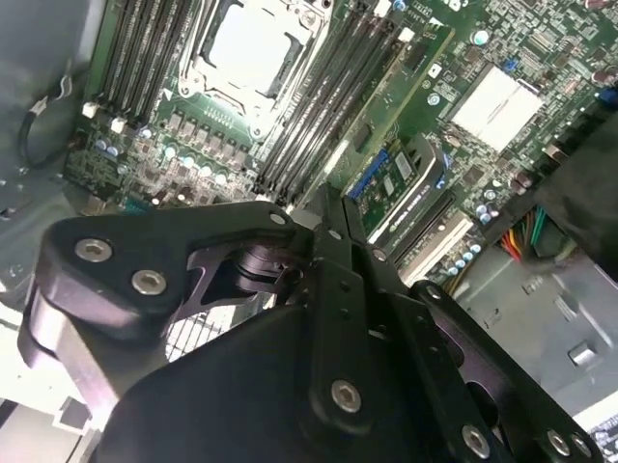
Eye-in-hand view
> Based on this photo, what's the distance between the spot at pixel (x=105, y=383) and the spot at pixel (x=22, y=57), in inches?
8.2 inches
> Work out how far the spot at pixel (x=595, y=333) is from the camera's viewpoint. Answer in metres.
0.210 metres
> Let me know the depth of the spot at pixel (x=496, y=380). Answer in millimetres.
99 millimetres
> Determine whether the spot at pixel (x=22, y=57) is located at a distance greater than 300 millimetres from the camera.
no
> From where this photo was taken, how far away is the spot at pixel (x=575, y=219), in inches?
8.8 inches
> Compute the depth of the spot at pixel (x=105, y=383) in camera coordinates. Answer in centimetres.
6.5 centimetres
